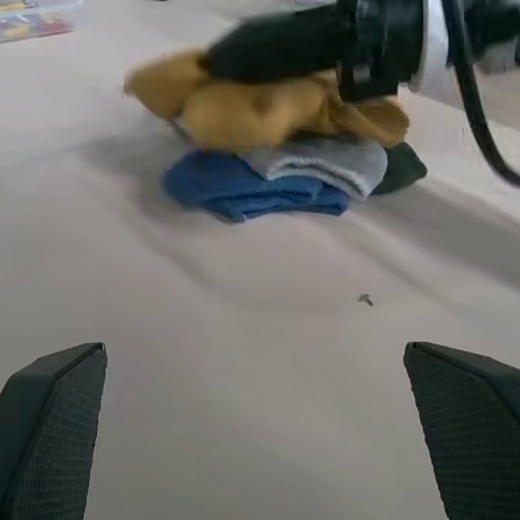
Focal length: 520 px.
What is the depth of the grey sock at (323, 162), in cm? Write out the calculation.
Real size: about 7.4 cm
Edges: (258, 150), (384, 175)
Size in pixels = sqrt((384 - 258)^2 + (175 - 150)^2) = 128 px
Distance from the camera = focal length * real size / size in pixels = 520 * 7.4 / 128 = 30.1 cm
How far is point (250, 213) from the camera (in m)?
0.282
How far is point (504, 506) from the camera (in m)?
0.070
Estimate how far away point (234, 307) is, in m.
0.232
